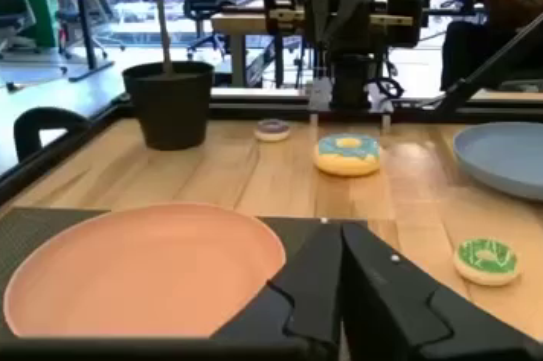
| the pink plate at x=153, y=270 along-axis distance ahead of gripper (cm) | 24.0 |
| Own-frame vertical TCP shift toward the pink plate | down |
